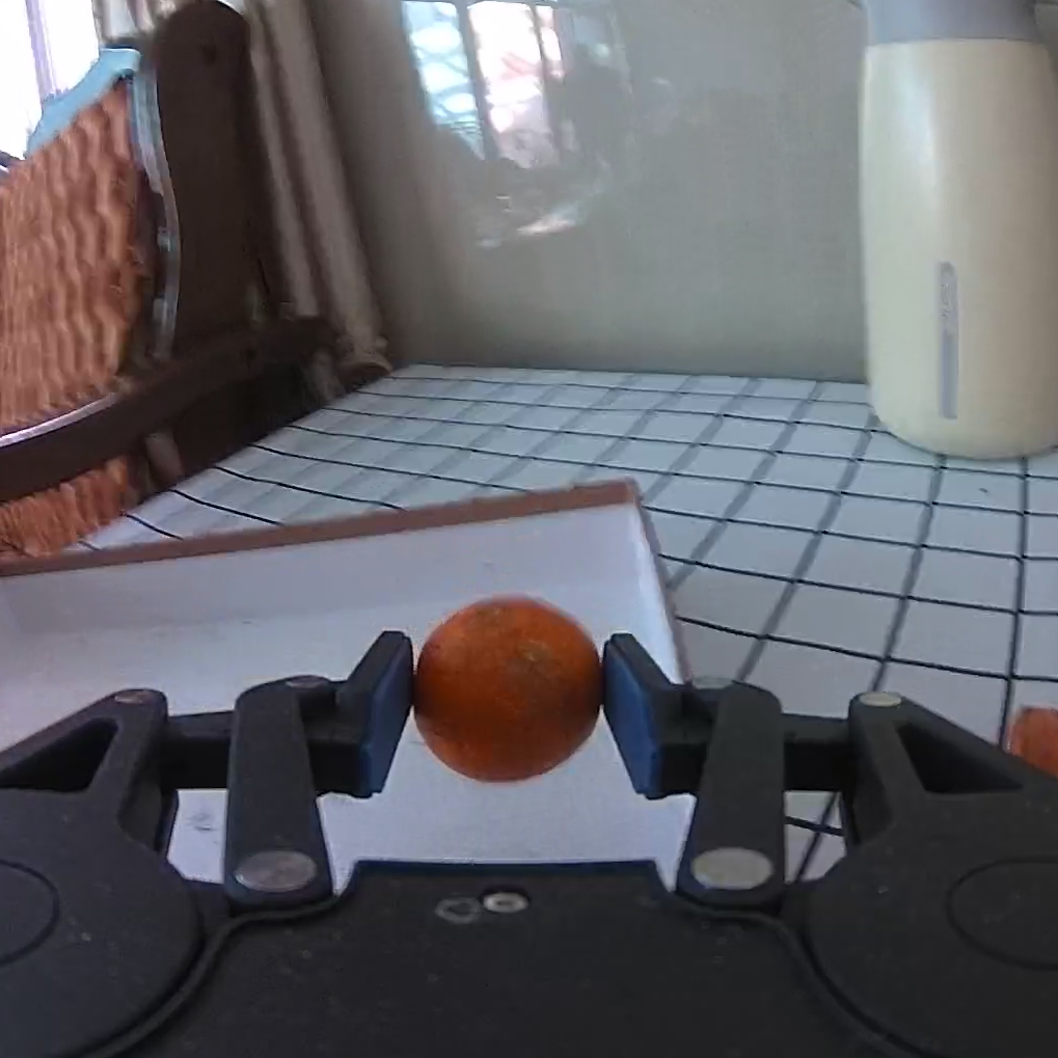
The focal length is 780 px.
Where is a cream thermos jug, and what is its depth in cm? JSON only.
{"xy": [972, 204], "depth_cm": 30.9}
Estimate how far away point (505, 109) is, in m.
0.599
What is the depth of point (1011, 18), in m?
0.269
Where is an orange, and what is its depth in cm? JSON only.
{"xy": [505, 677], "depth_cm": 12.1}
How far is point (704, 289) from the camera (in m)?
0.562
